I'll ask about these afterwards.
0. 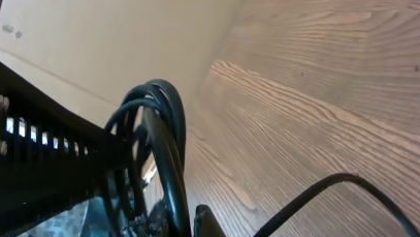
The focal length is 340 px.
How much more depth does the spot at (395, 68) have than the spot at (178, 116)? 0.217 meters.
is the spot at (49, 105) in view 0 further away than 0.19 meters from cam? No.
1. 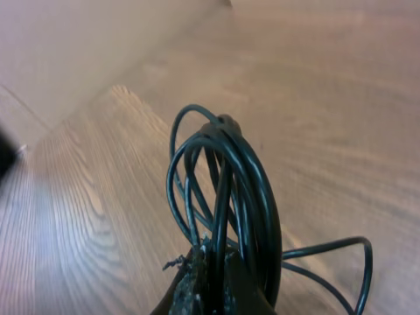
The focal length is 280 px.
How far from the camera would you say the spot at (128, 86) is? 0.745 meters.
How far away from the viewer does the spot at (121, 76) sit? 0.811 meters.
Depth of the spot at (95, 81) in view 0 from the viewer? 0.804 meters.
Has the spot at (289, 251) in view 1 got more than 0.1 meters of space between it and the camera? Yes.
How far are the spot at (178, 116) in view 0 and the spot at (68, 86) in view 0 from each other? 0.743 meters.
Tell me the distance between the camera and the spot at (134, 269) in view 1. 0.328 meters.
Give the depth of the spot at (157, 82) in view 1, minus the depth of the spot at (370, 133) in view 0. 0.332 meters.
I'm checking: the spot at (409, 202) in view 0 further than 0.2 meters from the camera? Yes.
